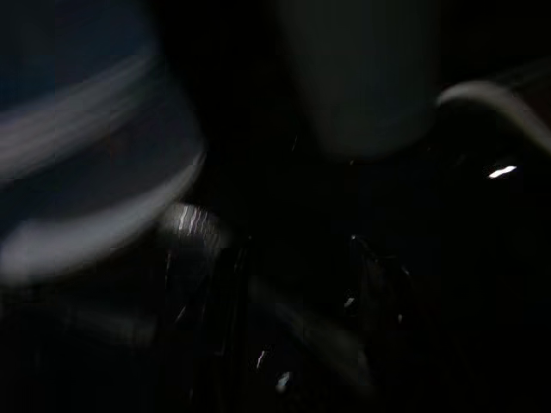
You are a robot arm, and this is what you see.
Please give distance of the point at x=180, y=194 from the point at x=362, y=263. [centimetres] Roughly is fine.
24 centimetres.
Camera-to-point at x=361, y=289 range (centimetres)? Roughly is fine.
9 centimetres.
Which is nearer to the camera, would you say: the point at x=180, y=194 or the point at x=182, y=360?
The point at x=182, y=360.
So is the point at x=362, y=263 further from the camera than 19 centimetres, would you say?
Nope.
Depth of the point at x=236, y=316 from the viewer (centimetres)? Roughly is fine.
7 centimetres.
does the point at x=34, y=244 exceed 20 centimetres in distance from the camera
Yep.
